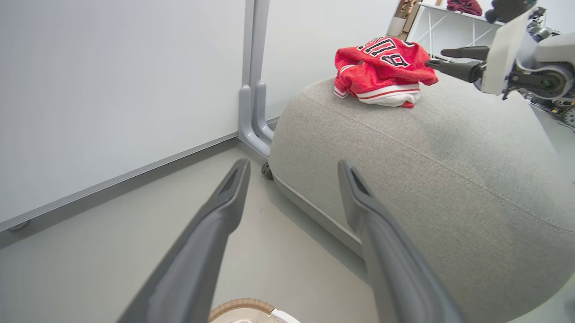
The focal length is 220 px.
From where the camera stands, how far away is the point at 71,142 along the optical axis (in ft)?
1.333

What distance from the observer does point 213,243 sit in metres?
0.065

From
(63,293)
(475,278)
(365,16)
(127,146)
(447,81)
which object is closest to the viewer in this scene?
(475,278)

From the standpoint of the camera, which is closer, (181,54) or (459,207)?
(459,207)

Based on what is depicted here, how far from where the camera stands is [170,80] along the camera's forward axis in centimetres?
49.7

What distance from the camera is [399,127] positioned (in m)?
0.381

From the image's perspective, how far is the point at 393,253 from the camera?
63mm

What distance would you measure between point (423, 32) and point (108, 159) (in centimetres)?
439.8

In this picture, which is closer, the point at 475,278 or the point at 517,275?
the point at 517,275

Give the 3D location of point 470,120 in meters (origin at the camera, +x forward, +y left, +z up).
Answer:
(0.415, -0.354, 0.066)

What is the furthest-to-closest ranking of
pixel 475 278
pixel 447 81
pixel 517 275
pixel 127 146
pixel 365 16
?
1. pixel 365 16
2. pixel 447 81
3. pixel 127 146
4. pixel 475 278
5. pixel 517 275

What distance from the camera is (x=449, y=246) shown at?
1.095 feet

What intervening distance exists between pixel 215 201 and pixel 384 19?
143.1 cm

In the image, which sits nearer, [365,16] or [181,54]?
[181,54]

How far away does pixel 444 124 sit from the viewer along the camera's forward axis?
0.389 meters

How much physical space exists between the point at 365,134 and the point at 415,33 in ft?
13.615

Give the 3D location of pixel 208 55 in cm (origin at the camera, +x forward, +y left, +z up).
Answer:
(53.6, 19.7, 24.4)

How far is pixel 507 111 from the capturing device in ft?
1.681

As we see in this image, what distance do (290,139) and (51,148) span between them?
45.8cm

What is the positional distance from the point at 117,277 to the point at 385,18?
1504mm

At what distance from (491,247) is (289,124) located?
1.299 feet

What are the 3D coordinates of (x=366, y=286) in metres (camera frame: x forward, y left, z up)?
(0.491, -0.178, -0.304)

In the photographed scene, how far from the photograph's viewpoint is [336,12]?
82.9 cm
